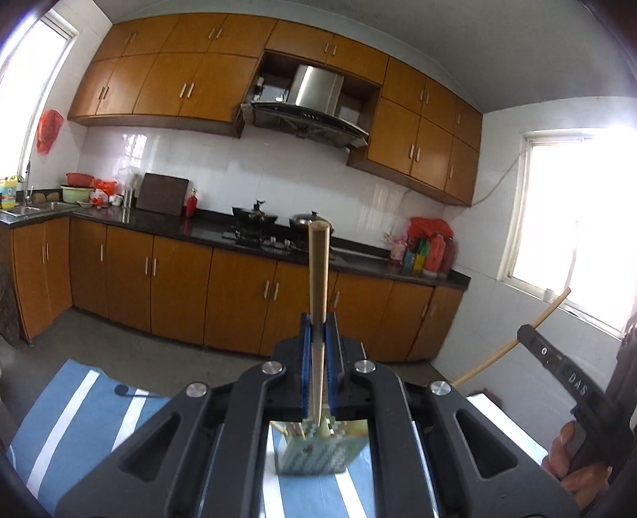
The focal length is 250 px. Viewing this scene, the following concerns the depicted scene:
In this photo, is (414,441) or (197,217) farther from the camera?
(197,217)

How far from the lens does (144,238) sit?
117.7 centimetres

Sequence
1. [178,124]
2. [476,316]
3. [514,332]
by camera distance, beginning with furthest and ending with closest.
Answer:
[476,316], [178,124], [514,332]

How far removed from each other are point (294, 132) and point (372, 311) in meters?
1.432

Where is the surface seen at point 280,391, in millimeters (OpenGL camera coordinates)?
(-12, -42, -70)

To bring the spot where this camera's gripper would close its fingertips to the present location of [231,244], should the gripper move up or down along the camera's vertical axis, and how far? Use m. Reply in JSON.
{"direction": "up", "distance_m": 0.122}

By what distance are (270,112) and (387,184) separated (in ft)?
3.937

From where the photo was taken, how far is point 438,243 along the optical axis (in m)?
1.851

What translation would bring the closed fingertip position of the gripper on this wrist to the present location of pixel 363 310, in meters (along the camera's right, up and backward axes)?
(0.311, -0.311, -1.489)

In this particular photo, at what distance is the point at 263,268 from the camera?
1.393 m

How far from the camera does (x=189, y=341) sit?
140.3 cm

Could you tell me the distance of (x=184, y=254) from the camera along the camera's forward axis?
1.262 metres

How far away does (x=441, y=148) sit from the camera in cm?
168.0

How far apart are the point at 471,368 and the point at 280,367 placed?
6.874ft

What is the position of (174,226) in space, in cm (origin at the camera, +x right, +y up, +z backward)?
(-90.8, 21.2, -135.0)

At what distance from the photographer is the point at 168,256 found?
124.0cm

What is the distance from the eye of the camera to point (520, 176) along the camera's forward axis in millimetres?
1357

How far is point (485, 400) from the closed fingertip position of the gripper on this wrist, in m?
0.871

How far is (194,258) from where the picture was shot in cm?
128.2

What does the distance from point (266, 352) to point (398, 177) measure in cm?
165.8

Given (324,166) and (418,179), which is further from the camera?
(324,166)

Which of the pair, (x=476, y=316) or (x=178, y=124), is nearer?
(x=178, y=124)

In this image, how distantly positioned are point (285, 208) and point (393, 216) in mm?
968

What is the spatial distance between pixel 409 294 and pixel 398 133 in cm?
119.3

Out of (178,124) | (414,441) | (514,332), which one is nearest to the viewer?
(414,441)

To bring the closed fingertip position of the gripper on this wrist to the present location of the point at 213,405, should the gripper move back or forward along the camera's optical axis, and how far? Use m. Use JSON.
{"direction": "back", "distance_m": 0.067}

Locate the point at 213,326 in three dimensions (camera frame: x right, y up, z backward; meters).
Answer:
(-0.660, -0.422, -1.416)
